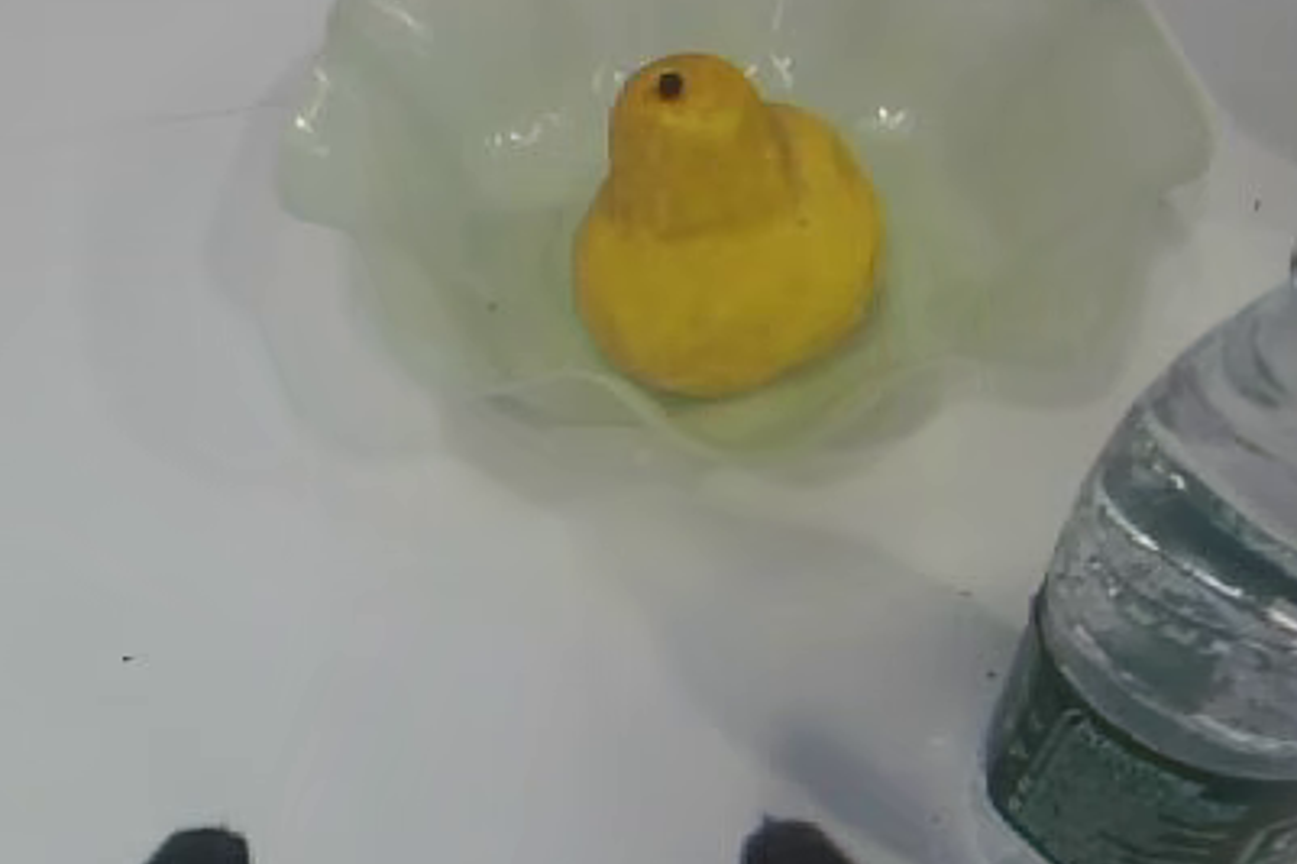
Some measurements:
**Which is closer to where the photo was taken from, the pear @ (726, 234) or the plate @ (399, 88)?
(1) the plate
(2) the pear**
2

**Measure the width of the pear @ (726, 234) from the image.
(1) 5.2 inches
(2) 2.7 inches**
2

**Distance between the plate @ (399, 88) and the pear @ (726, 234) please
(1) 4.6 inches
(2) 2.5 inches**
1

